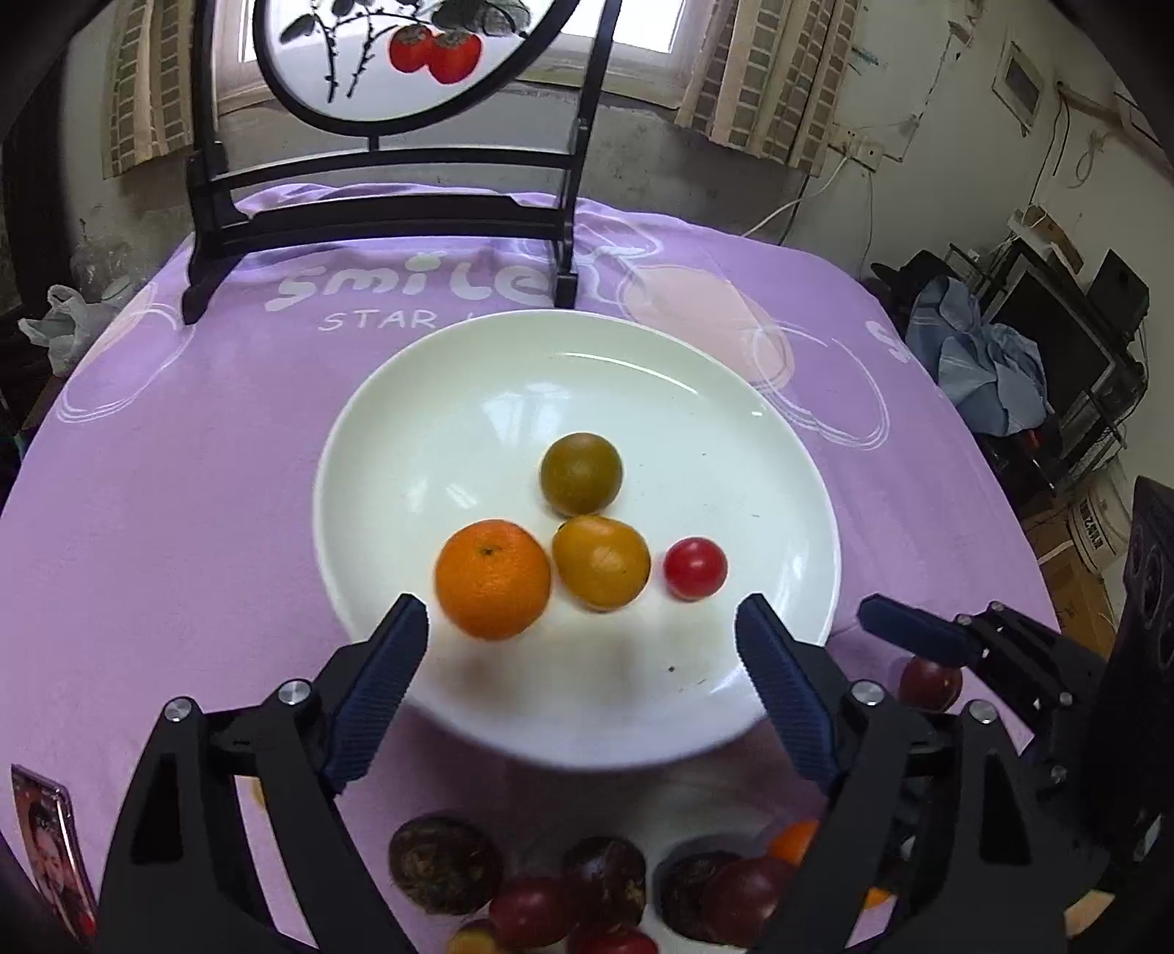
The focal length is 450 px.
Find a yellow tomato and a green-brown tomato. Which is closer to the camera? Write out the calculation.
Yellow tomato: at (600, 562), depth ~ 17.2 cm
Green-brown tomato: at (580, 472), depth ~ 19.6 cm
Comparison: 17.2 < 19.6
Closer: yellow tomato
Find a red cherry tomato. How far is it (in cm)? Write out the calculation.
Pixel: (695, 567)
Opposite edges: (664, 578), (726, 558)
Apparent span = sqrt((726 - 664)**2 + (578 - 558)**2) = 65 px
Actual span ~ 2.8 cm
Depth = focal length * actual span / apparent span = 450 * 2.8 / 65 = 19.4 cm
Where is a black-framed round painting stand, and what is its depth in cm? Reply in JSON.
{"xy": [382, 213], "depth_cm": 31.5}
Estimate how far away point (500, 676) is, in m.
0.166
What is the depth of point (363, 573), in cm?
16.6
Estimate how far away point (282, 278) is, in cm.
30.8
